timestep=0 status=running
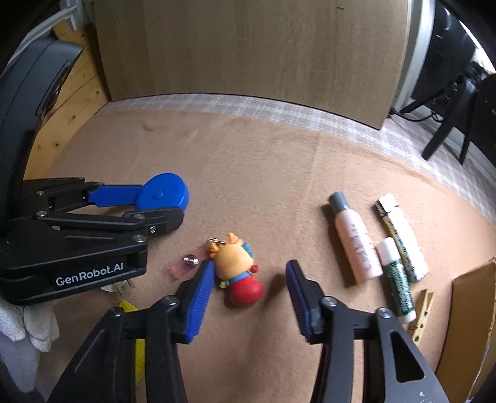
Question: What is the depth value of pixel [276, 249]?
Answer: 13.4 cm

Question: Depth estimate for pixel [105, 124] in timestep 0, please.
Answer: 25.7 cm

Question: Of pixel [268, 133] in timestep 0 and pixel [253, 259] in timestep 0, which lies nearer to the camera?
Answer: Pixel [253, 259] in timestep 0

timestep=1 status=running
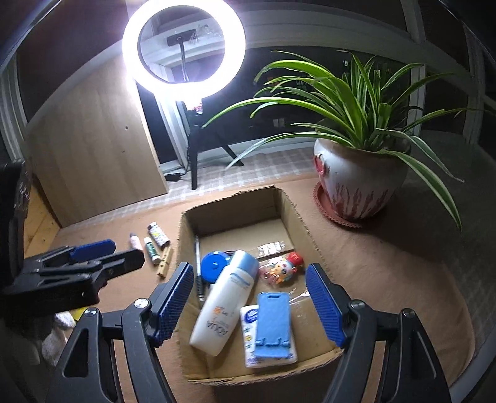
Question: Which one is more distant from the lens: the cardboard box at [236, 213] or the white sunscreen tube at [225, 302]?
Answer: The cardboard box

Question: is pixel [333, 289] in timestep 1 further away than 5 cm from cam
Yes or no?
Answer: Yes

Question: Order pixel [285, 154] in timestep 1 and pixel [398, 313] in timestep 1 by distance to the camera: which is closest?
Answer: Pixel [398, 313] in timestep 1

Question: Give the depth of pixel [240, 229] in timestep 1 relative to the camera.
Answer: 32.8 cm

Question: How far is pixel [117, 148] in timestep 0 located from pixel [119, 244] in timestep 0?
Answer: 21.6 cm

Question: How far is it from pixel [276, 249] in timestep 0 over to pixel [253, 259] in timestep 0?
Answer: 1.8 cm

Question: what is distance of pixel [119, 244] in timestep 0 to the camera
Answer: 7.0 cm

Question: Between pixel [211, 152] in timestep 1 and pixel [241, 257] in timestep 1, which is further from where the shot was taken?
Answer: Pixel [211, 152] in timestep 1

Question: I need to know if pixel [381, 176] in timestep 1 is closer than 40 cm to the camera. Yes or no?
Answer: Yes

